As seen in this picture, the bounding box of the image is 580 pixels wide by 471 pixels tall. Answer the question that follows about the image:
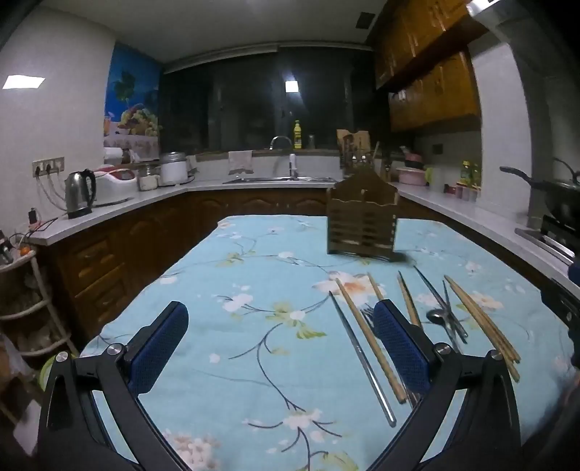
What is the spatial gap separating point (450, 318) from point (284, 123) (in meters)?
2.10

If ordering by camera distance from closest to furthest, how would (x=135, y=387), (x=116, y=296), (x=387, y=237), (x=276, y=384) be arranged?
(x=135, y=387)
(x=276, y=384)
(x=387, y=237)
(x=116, y=296)

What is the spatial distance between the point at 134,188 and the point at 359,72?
2.23m

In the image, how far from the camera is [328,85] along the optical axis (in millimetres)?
1774

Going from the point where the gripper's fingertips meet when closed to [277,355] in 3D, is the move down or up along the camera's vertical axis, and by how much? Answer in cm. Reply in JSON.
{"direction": "down", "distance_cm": 8.7}

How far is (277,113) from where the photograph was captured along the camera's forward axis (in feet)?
6.29

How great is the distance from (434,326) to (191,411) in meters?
0.29

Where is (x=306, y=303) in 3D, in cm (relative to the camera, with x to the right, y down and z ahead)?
(3.7, 9.1, 29.8)

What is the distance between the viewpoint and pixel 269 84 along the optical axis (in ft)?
6.04

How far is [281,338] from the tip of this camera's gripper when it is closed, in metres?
0.13

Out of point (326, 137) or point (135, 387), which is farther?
point (326, 137)

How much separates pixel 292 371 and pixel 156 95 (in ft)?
8.91

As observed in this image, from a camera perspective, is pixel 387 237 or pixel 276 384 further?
pixel 387 237

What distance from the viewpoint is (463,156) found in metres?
1.07

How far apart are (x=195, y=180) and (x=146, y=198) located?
0.94 meters

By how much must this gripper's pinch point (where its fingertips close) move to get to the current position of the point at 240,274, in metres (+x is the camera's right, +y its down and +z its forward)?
(-0.067, 0.029, 0.251)

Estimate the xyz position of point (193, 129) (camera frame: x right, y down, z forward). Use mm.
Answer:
(-905, -1142, 2044)

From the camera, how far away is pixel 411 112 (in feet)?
4.20

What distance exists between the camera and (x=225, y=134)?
6.672ft

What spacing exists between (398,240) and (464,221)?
32.2 centimetres

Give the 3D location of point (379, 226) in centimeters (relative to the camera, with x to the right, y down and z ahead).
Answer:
(19.5, -2.2, 40.6)

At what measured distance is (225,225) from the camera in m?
0.68

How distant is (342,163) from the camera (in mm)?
1670

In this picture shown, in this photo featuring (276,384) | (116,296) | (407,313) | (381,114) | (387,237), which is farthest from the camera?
(381,114)

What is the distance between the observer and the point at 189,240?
5.216ft

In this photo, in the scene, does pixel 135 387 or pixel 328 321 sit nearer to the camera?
pixel 135 387

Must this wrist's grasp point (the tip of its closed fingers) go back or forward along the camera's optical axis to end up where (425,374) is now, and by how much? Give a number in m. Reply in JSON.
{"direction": "back", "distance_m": 0.077}
